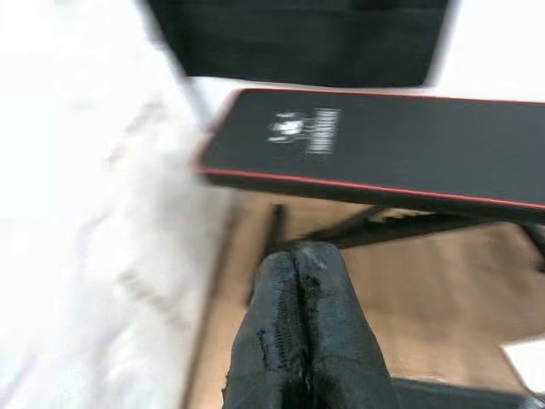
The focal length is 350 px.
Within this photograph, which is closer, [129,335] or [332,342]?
[332,342]

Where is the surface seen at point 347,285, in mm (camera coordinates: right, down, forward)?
(16, 19, 78)

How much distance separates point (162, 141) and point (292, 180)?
1.268 feet

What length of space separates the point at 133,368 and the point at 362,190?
0.495m

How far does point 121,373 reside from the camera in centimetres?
56.9

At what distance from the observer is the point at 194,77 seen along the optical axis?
84.0cm

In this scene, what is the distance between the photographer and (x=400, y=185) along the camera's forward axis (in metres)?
0.487

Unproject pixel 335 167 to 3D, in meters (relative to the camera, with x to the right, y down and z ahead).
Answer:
(0.090, -0.054, 0.522)

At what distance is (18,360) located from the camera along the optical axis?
1.370ft

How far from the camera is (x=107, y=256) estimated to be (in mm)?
570

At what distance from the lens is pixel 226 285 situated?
872mm

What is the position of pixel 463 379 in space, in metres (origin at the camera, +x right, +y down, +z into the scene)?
(0.387, 0.366, 0.707)

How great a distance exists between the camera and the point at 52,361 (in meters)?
0.460

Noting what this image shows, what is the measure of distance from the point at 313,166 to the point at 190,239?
40.7cm

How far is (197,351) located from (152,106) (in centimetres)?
55.0

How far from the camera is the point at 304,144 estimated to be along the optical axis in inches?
22.15

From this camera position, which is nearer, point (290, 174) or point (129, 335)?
point (290, 174)

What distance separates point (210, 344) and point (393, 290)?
45.2 centimetres

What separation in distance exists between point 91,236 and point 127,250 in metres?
0.078

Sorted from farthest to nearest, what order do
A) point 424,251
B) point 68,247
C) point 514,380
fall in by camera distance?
point 424,251 → point 514,380 → point 68,247

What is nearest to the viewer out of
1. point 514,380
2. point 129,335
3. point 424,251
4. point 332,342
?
point 332,342

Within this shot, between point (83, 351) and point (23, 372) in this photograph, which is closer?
point (23, 372)

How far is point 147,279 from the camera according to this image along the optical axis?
0.643 metres
